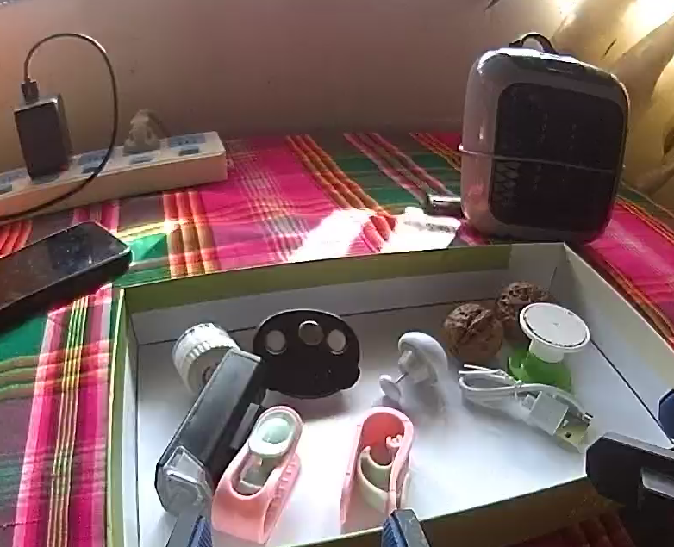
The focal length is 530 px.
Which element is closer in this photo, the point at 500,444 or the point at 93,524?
the point at 93,524

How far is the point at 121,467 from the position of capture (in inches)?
6.16

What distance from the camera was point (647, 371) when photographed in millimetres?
227

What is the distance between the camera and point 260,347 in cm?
22.2

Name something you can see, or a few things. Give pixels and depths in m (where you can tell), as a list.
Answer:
- black disc (308, 353): 0.223 m
- black torch-like bar (221, 428): 0.172 m
- small grey heater (541, 146): 0.325 m
- black phone (11, 293): 0.273 m
- white USB cable (520, 400)

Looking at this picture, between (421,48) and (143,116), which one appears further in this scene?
(421,48)

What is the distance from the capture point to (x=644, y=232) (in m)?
0.42

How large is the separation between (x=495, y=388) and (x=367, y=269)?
8.6 cm

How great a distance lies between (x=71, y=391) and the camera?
221 millimetres

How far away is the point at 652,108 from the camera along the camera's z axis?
59.3 cm

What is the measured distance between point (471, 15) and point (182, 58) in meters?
0.32

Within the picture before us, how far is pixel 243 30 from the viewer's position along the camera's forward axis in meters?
0.52

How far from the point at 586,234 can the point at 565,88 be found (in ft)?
0.35

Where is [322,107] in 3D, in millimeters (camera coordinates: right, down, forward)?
(-13, -189, 580)

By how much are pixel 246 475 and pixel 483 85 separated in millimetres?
275

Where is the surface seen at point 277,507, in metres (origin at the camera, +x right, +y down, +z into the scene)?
(-0.019, 0.077, 0.163)

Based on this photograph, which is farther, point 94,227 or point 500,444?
point 94,227

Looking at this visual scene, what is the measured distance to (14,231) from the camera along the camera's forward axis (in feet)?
1.23
